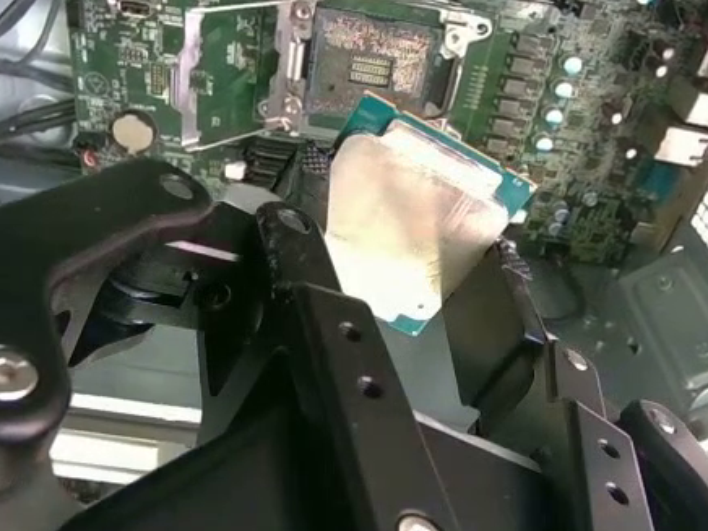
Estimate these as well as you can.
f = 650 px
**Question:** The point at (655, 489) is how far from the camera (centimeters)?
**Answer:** 10.3 cm

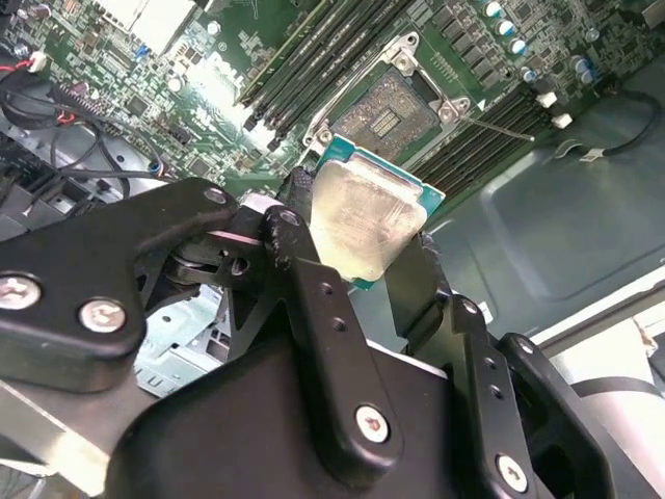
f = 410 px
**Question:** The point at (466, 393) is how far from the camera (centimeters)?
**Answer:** 8.3 cm

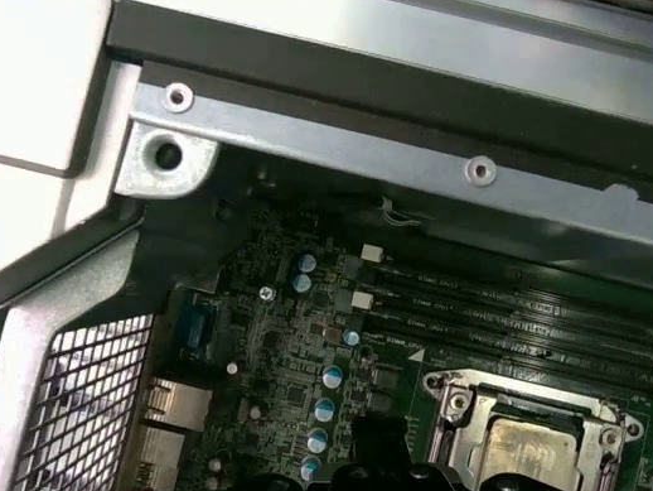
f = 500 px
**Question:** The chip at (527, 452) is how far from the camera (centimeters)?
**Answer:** 21.3 cm

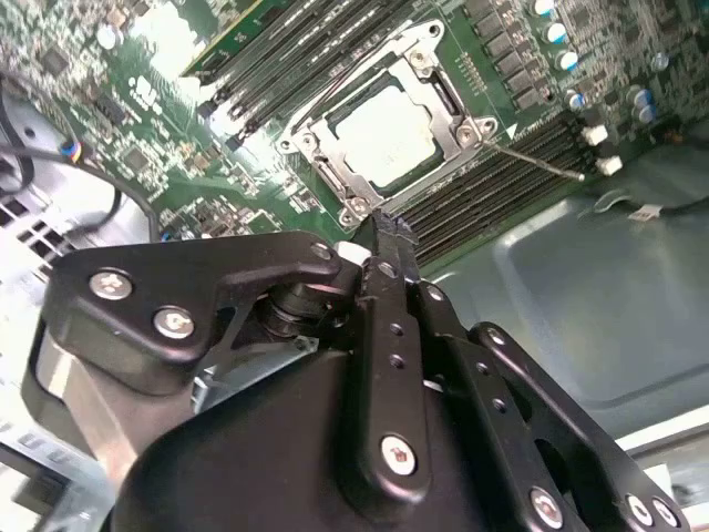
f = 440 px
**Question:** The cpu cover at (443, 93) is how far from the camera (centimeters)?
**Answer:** 21.9 cm

